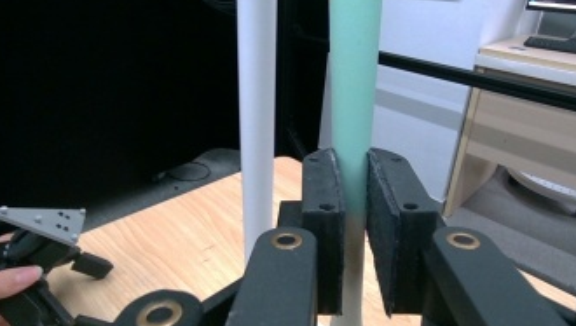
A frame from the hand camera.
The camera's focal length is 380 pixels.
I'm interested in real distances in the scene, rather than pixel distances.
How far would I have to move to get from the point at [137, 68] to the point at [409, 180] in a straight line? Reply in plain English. Approximately 1.52 metres.
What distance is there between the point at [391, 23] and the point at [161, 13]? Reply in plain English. About 0.90 metres, straight-line.
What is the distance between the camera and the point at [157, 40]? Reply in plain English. I'd estimate 1.46 metres.
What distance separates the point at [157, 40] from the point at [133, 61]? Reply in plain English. Around 0.12 metres, point to point.
